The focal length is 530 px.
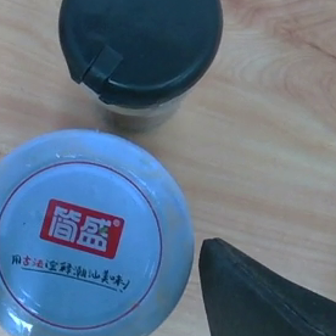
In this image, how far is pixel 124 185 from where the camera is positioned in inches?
5.39

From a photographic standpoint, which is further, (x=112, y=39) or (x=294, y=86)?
(x=294, y=86)

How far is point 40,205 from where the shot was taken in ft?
0.440

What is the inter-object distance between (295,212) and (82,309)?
130 millimetres

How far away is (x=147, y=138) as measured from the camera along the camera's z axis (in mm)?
234

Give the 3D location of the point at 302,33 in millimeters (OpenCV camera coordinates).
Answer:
(57, -58, 242)

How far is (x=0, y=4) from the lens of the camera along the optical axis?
0.753 feet

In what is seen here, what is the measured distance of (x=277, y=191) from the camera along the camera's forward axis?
9.41 inches

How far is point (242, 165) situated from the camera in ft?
0.780

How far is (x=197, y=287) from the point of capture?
235mm

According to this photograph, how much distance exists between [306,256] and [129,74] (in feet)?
0.468

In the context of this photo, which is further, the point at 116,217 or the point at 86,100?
the point at 86,100

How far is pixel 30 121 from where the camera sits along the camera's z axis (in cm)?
22.9

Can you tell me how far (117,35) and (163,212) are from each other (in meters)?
0.046

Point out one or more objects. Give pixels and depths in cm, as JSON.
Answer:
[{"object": "black-capped shaker", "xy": [141, 21], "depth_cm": 13.0}, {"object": "silver-lidded jar", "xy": [79, 284], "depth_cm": 13.5}]

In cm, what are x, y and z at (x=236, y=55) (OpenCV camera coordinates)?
(2.9, -4.9, 23.9)

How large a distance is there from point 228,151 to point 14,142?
9.5 cm

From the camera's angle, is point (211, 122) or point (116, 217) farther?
point (211, 122)
